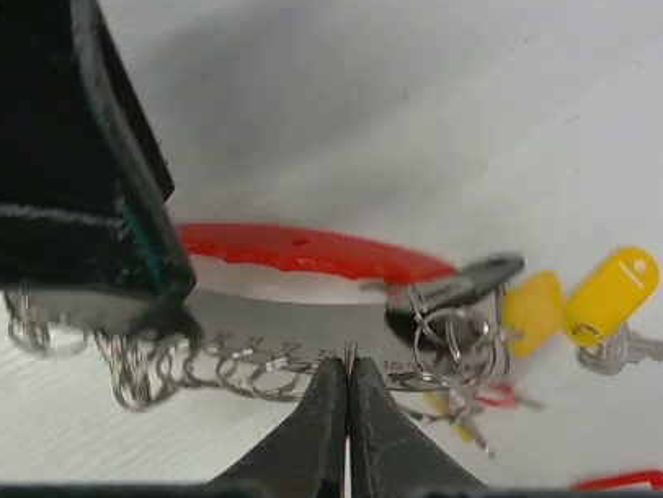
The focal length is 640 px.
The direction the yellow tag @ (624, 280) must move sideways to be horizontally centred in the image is left.
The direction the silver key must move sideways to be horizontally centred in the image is left.
